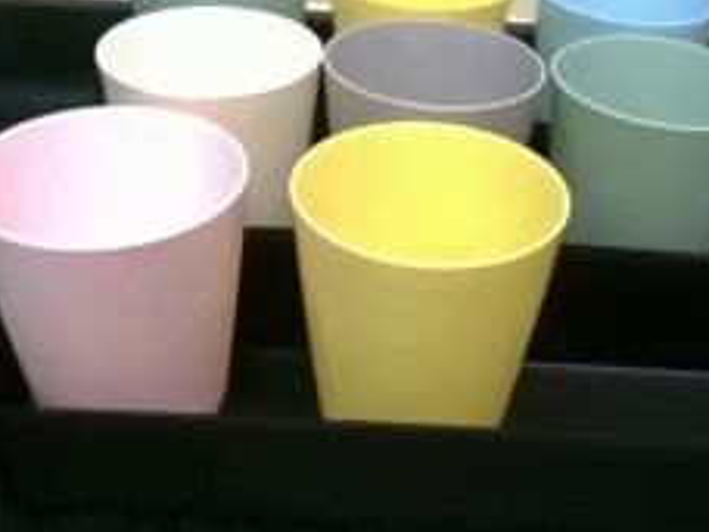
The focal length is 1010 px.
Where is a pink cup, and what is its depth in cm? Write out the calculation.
Location: (101, 188)
Opposite edges: (94, 409), (105, 107)
Apparent span = √((105 − 94)² + (409 − 107)²) = 302 px
Actual span ≈ 8.7 cm
Distance from the camera = focal length × actual span ÷ apparent span = 1010 × 8.7 ÷ 302 = 29.1 cm
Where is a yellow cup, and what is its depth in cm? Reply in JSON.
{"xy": [427, 197], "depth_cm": 30.7}
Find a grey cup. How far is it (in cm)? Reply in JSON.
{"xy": [412, 70], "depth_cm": 38.6}
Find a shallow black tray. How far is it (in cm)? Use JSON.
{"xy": [704, 415], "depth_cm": 33.7}
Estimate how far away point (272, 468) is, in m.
0.27
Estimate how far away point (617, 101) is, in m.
0.40
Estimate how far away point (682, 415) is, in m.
0.34
